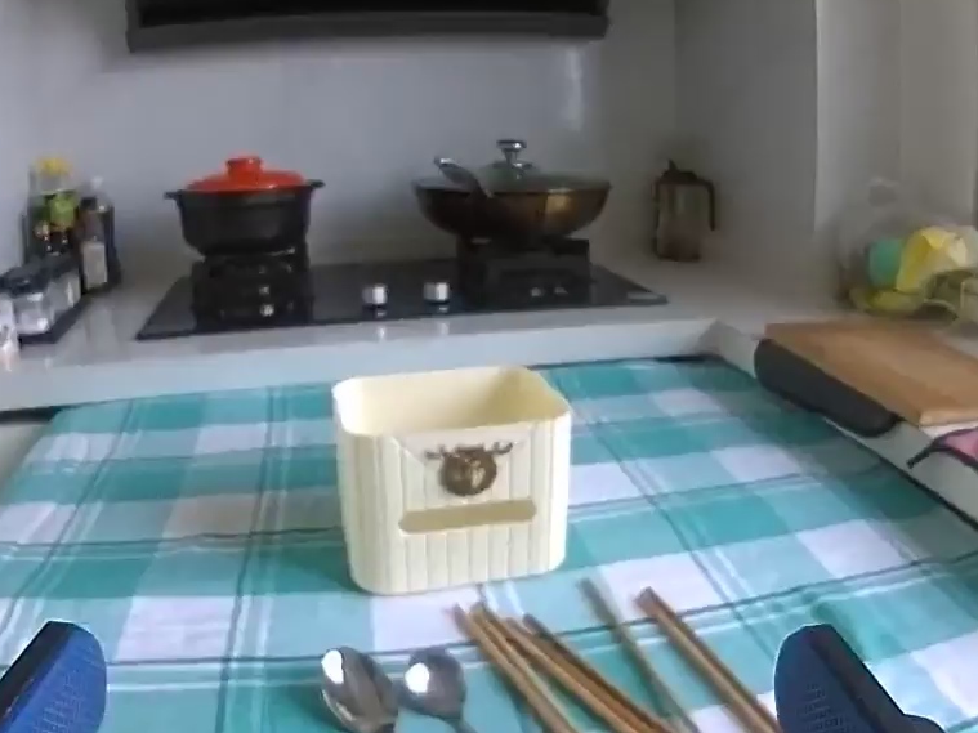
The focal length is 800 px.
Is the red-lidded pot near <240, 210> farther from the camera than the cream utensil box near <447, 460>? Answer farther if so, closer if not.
farther
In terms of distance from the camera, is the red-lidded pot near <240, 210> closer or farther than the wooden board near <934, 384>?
farther
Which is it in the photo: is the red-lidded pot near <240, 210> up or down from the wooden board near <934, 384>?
up
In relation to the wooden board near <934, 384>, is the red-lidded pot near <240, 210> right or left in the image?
left
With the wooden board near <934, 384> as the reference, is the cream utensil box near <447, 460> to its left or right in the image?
left
